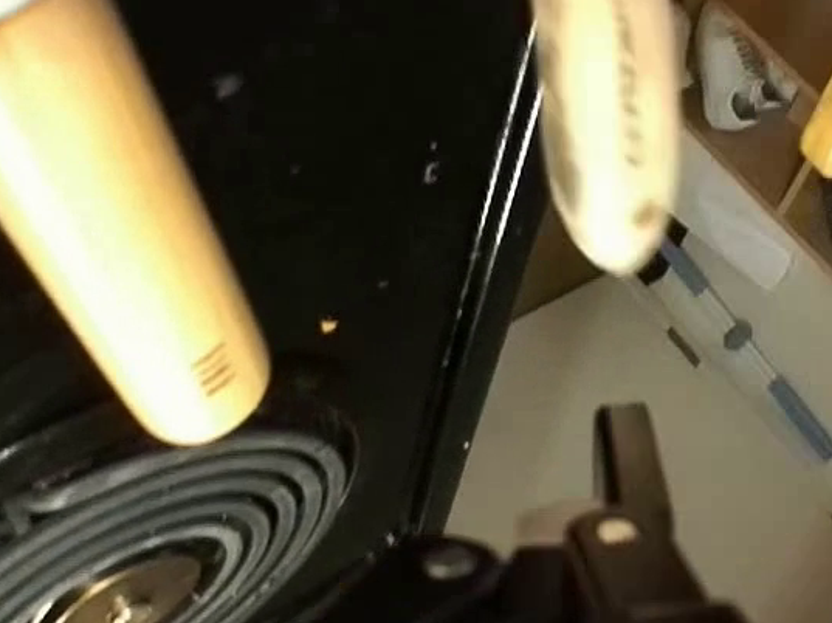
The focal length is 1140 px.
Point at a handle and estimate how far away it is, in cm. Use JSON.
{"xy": [28, 87], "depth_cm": 15.9}
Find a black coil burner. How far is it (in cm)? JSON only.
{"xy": [90, 563], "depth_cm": 38.2}
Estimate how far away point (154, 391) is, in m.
0.238
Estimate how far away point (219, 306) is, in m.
0.232
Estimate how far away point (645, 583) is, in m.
0.118
